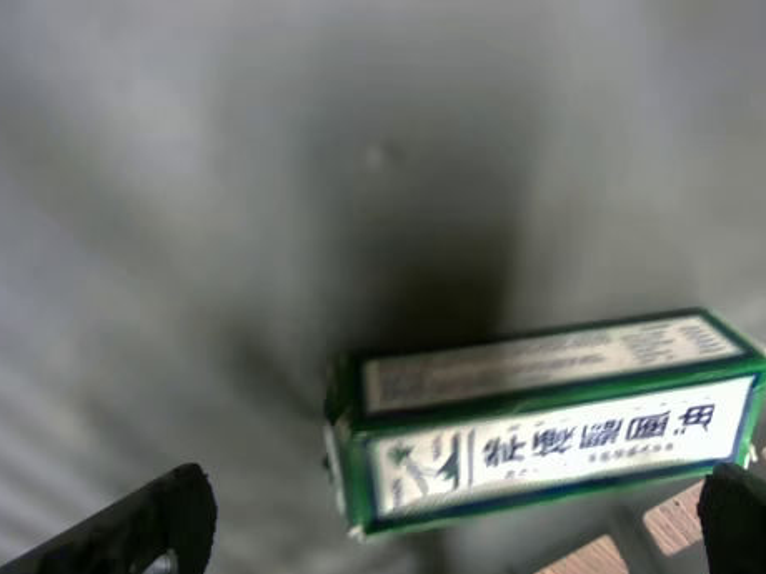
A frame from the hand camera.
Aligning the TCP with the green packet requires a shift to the right.
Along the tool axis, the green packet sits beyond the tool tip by 20 millimetres.
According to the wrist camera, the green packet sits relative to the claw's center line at 1 millimetre up.
